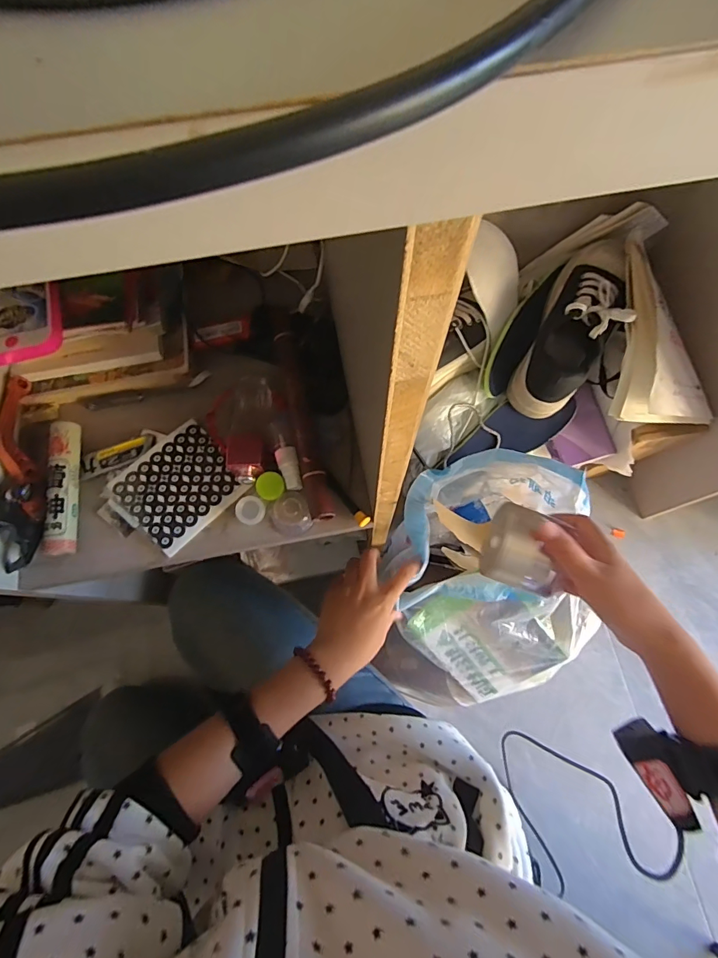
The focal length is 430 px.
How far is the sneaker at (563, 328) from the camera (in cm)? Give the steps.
Edges: (625, 252), (507, 402)
Real size parallel to the image plane ≈ 26.7 cm
Size in the image = √((625 − 507)² + (402 − 252)²) = 191 px
Depth = focal length × real size ÷ size in the image = 430 × 26.7 ÷ 191 = 60.1 cm
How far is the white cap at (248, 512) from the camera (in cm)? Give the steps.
Edges: (250, 494), (250, 526)
Real size parallel to the image plane ≈ 2.9 cm
Size in the image = 526 − 494 = 32 px
Depth = focal length × real size ÷ size in the image = 430 × 2.9 ÷ 32 = 39.0 cm
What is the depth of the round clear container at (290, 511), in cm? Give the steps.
Edges: (290, 491), (290, 536)
Real size parallel to the image plane ≈ 4.1 cm
Size in the image = 536 − 491 = 45 px
Depth = focal length × real size ÷ size in the image = 430 × 4.1 ÷ 45 = 39.2 cm
